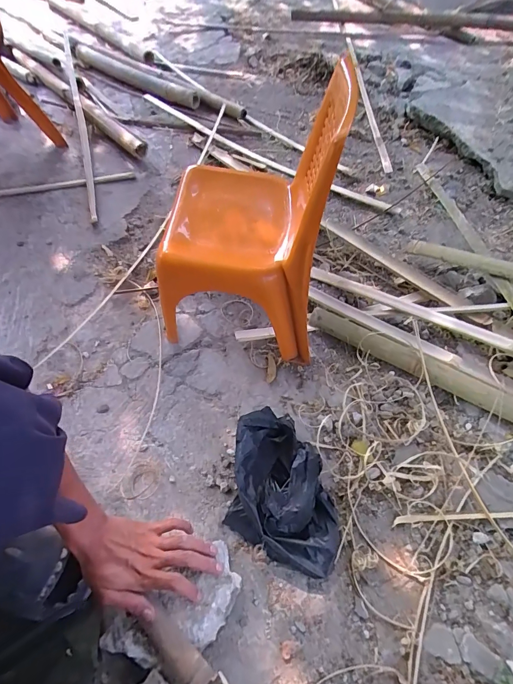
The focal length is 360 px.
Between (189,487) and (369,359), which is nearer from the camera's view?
(189,487)

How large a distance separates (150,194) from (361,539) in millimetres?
999

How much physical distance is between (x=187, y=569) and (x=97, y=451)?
10.41 inches

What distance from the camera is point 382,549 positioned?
1.818 feet

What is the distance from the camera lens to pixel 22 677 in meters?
0.47

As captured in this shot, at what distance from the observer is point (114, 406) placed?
680mm

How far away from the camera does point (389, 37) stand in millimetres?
1430

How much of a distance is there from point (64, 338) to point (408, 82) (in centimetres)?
134.9

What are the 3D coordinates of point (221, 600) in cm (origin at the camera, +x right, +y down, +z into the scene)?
(-4.8, 35.6, 49.3)

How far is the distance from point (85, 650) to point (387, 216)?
101.0 centimetres

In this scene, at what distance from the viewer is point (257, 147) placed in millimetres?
1104

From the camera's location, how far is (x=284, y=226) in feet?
2.06

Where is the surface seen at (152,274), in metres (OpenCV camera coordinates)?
(-0.256, -0.167, 0.878)

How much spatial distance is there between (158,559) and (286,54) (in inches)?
65.71

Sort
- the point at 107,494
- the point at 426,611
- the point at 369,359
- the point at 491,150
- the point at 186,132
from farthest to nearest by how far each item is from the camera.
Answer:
the point at 186,132, the point at 491,150, the point at 369,359, the point at 107,494, the point at 426,611

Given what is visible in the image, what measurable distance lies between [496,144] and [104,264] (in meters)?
1.09

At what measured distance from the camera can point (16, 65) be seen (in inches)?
65.12

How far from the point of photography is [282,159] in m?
1.05

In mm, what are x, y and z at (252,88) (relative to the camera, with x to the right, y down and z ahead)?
(-13, -927, 1304)

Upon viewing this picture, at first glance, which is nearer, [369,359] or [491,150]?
[369,359]

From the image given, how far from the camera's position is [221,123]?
3.670 feet

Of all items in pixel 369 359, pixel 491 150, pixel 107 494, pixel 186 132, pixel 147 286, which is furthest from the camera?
pixel 186 132

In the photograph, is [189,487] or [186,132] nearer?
[189,487]
